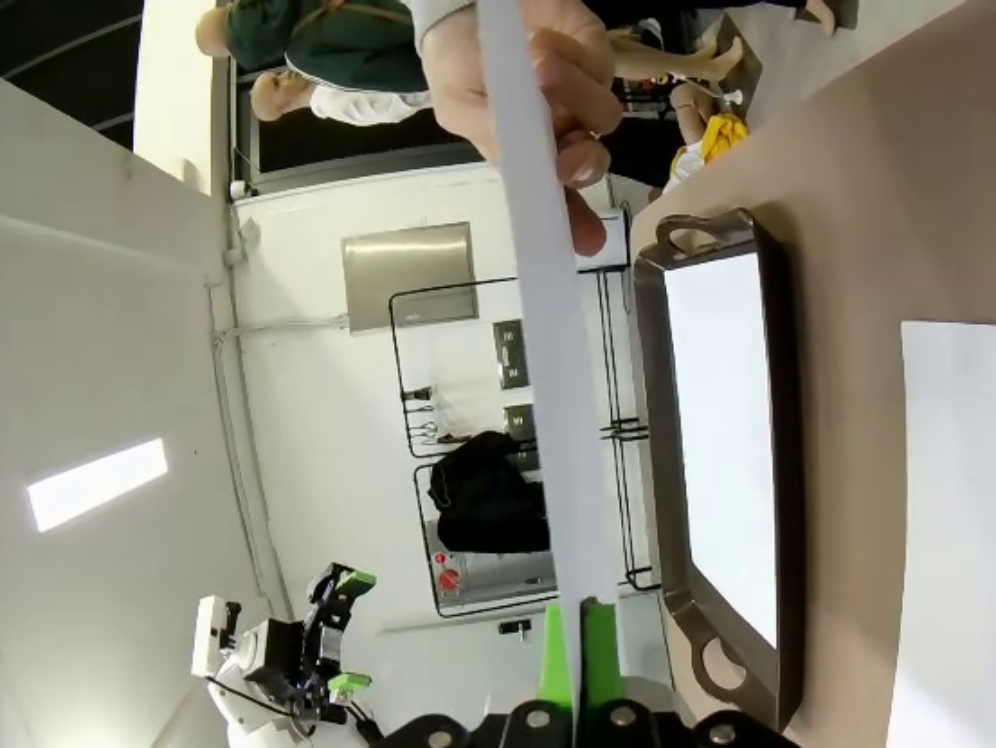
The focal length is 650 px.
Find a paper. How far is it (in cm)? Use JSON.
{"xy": [715, 296], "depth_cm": 49.5}
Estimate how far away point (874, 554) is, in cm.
33.6
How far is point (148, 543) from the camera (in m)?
2.54
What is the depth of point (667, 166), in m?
2.55
